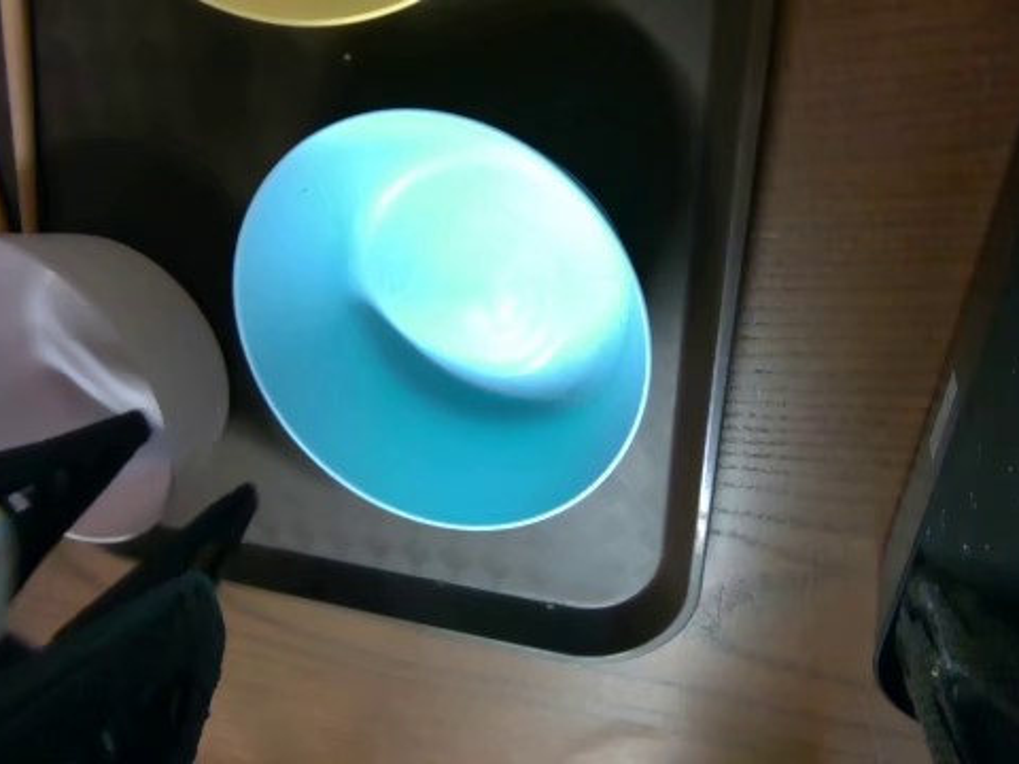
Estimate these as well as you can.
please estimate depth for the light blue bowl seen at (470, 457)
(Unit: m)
about 0.23 m
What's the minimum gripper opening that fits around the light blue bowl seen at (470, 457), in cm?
about 12 cm
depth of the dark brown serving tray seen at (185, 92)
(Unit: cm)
about 22 cm
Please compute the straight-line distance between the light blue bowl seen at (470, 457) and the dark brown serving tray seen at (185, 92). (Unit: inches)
about 6 in
